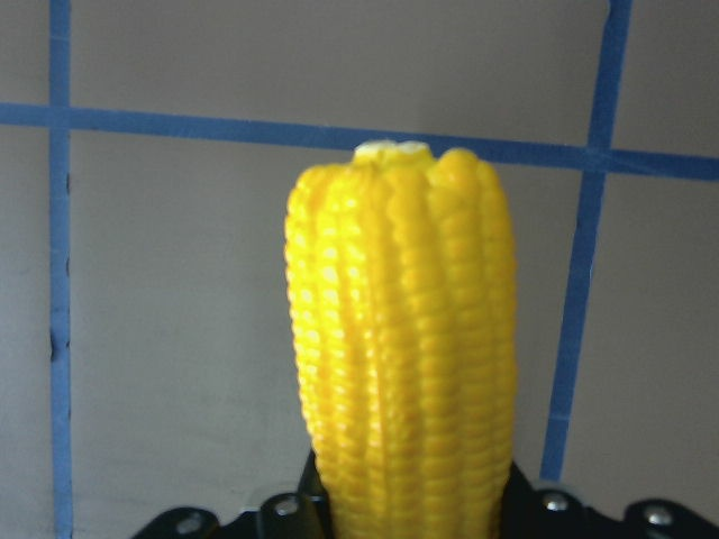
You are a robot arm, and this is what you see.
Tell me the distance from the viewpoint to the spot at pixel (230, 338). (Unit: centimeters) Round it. Around 25 cm
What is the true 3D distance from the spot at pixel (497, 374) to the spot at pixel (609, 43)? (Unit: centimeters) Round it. Around 17 cm
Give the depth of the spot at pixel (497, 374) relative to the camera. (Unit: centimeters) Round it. Around 11 cm
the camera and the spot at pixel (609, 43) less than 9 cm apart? Nope
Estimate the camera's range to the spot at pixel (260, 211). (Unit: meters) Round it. Around 0.24 m
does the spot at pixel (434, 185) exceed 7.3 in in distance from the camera Nope
